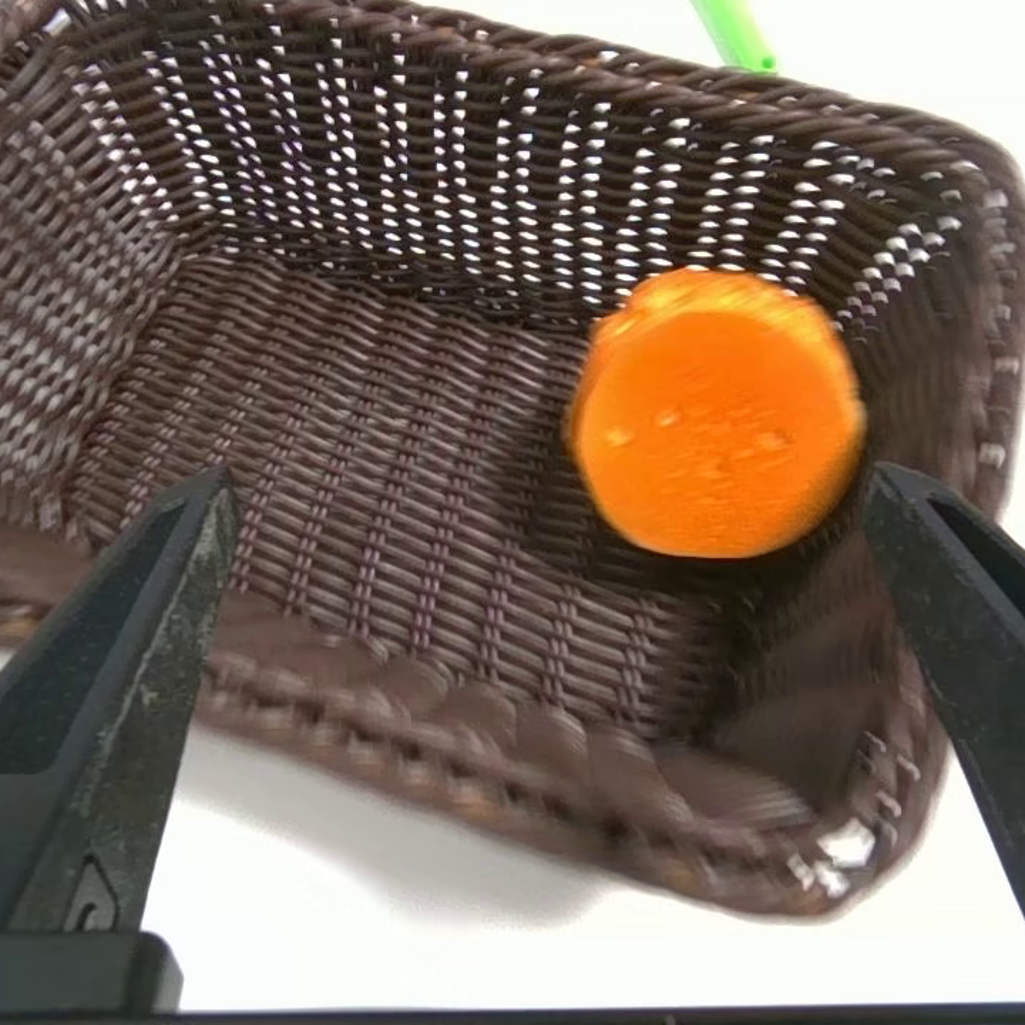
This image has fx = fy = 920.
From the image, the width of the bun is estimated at 7.8 centimeters.
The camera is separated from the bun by 24.7 centimeters.
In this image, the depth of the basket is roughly 31.7 centimeters.
